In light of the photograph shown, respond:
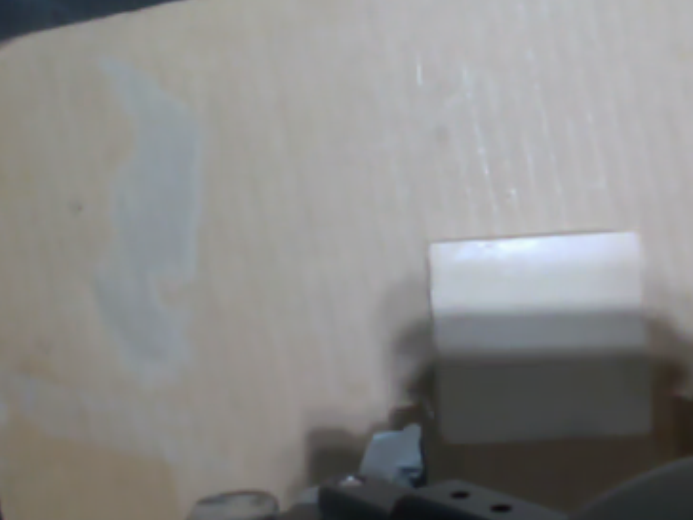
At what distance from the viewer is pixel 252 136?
0.31 m

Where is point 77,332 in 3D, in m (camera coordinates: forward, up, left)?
(0.319, -0.026, 0.095)

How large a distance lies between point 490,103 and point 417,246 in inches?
2.21

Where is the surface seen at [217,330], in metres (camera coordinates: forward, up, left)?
(0.312, -0.025, 0.045)

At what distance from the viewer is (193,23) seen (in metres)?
0.31

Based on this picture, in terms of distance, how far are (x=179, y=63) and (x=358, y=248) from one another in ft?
0.30

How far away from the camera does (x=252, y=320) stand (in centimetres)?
31.1

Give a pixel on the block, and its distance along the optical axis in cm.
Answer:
[539, 330], 23.7 cm

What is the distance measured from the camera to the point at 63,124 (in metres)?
0.32

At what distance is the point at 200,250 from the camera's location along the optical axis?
0.31 meters

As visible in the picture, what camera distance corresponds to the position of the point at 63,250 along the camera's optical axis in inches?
12.51

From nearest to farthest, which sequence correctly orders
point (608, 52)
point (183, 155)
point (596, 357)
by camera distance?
point (596, 357)
point (608, 52)
point (183, 155)

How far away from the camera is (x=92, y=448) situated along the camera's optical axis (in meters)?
0.32

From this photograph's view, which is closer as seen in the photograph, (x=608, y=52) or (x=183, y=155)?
(x=608, y=52)

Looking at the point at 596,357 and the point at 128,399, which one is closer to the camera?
the point at 596,357

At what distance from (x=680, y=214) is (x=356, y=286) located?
0.380 feet

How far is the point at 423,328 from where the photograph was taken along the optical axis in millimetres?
303

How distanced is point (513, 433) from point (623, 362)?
0.04 meters
